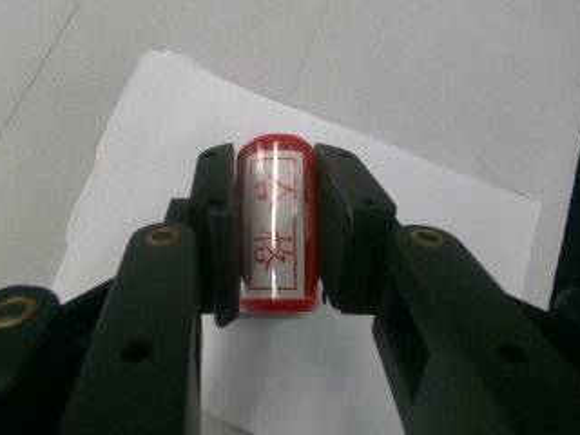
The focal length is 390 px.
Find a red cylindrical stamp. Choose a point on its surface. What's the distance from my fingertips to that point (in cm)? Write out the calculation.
Where the fingertips would meet: at (264, 200), depth ≈ 10.8 cm
Red cylindrical stamp: at (276, 225), depth ≈ 10.3 cm
Ahead = object depth − fingertip depth = 10.3 − 10.8 = -0.5 cm
Right of the fingertips ≈ 0.3 cm
Down from the fingertips ≈ 0.7 cm
Distance = √(ahead² + right² + down²) = √((-0.5)² + 0.3² + 0.7²) = 0.9 cm
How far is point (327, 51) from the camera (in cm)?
15.3
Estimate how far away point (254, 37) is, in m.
0.154
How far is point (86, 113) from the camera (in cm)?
14.5
